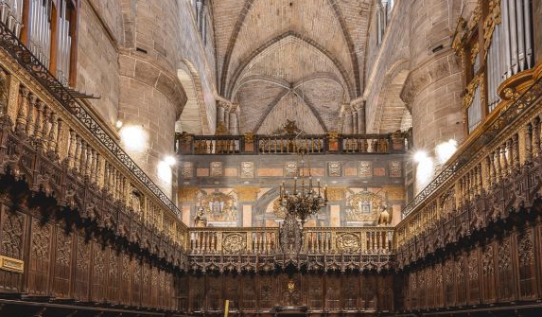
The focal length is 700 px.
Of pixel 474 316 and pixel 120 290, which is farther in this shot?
pixel 120 290

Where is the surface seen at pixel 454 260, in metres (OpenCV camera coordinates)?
(3.77, 2.10, 14.22)

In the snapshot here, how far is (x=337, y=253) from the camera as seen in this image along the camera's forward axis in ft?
69.8

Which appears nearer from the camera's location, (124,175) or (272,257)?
(124,175)

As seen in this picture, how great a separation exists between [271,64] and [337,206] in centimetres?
1758

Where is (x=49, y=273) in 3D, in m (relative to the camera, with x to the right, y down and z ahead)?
(-3.19, 1.66, 10.14)

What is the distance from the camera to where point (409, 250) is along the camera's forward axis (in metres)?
18.6

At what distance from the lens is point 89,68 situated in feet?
53.9

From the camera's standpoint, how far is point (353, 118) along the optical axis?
3752cm

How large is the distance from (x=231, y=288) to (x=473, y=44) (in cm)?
1017

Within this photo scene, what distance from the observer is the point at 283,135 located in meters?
27.8

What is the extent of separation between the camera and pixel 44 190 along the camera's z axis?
9.15 meters

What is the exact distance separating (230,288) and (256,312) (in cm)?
124

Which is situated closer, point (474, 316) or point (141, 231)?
point (474, 316)

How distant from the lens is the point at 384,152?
26.5 metres

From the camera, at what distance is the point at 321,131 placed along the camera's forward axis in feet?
158

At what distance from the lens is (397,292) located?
21168mm

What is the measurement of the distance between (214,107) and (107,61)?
18.0 meters

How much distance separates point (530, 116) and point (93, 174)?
7.33 meters

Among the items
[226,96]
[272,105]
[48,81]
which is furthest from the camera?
[272,105]

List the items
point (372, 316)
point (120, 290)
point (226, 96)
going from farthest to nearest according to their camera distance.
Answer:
point (226, 96) > point (372, 316) > point (120, 290)

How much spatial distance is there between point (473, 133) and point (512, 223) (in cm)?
532

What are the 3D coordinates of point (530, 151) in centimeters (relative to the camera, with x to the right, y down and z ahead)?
(363, -9, 965)
